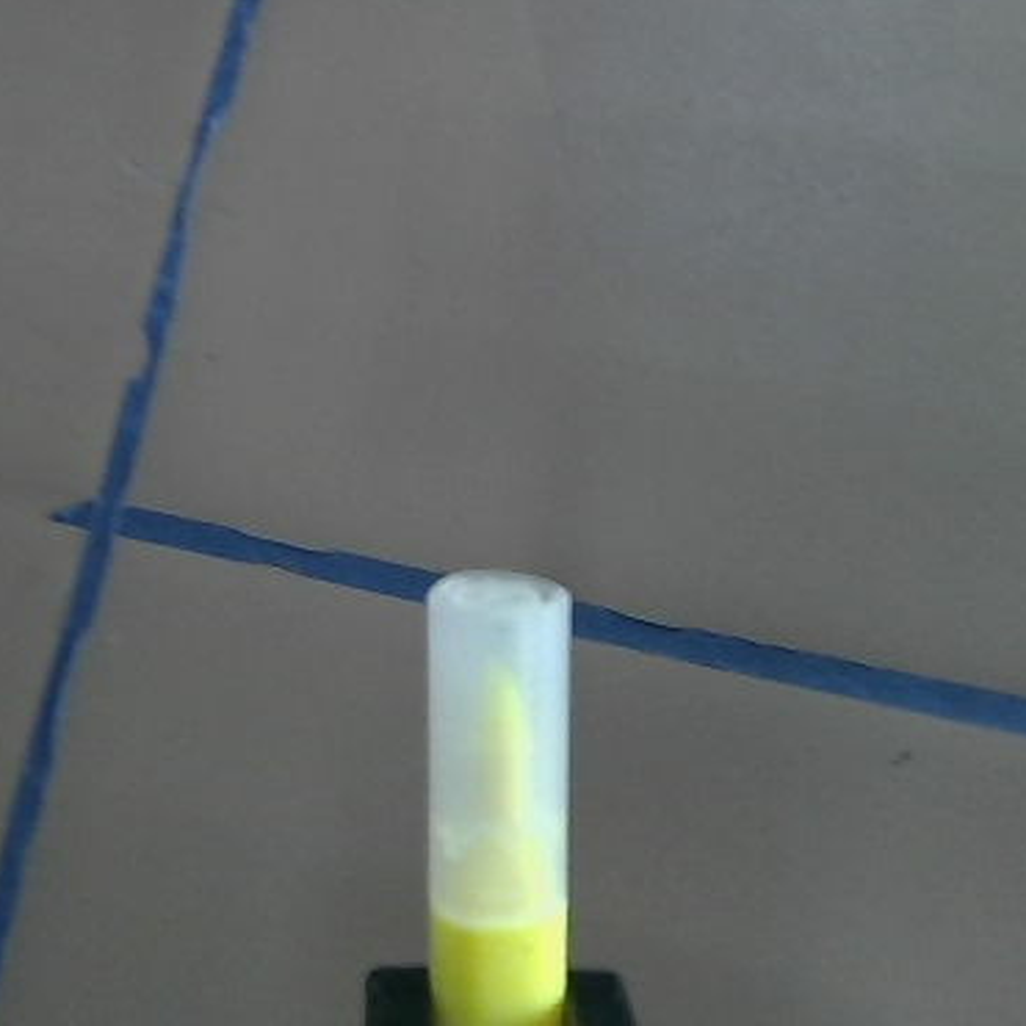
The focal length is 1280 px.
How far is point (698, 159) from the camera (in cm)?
40.3
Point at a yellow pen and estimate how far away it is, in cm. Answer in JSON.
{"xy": [499, 626], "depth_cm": 13.5}
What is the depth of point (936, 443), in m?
0.367
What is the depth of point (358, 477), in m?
0.397
